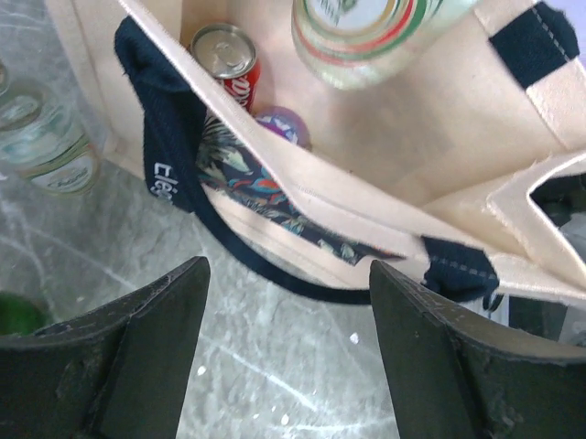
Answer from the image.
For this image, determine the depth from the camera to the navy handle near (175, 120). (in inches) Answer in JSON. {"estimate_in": 7.6}
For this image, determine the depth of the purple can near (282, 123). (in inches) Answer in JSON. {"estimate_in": 13.8}
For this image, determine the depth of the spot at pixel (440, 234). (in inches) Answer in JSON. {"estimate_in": 7.9}
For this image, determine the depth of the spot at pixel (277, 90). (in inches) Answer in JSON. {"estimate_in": 14.8}
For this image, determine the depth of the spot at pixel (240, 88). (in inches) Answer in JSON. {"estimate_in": 11.9}
